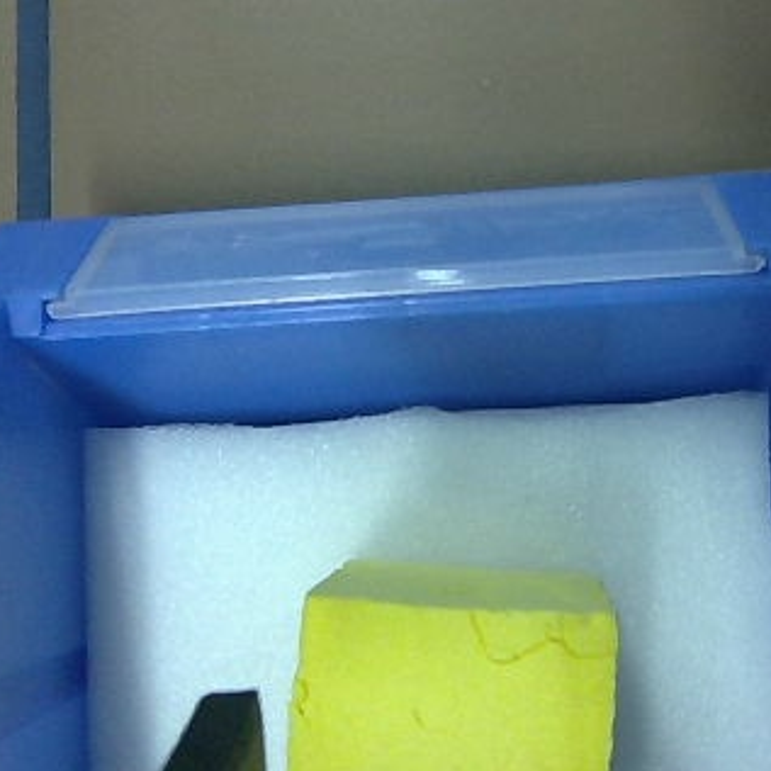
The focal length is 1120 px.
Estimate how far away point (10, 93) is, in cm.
32.7
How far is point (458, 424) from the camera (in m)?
0.279
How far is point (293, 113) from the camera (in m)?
0.323
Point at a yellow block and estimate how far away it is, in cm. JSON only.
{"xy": [453, 728], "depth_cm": 21.0}
